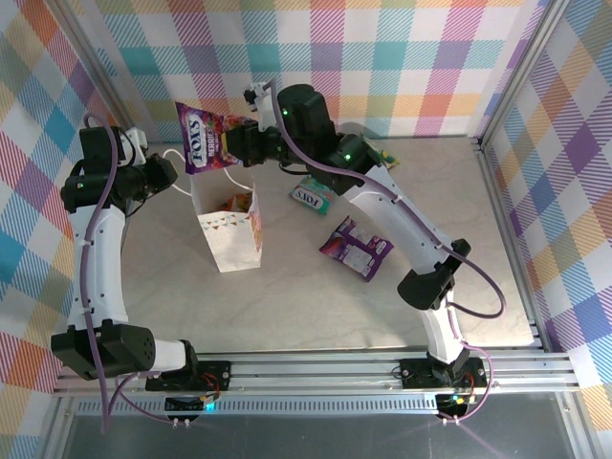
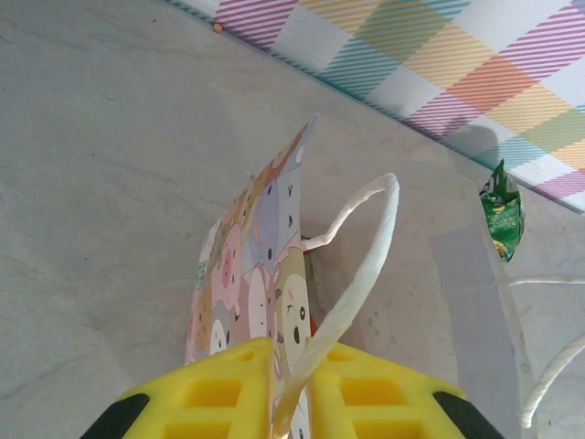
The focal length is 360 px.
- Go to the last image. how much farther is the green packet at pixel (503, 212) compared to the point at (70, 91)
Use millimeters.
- 183 millimeters.
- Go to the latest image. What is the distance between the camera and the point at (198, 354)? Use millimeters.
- 304 millimeters.
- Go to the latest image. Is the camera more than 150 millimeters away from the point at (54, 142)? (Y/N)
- Y.
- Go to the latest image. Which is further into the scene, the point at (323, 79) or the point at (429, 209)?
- The point at (323, 79).
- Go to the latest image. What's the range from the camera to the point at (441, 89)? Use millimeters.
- 551 millimeters.
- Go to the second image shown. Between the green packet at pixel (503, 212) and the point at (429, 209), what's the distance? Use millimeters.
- 398 millimeters.
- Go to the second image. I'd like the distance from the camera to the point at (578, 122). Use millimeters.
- 567 millimeters.
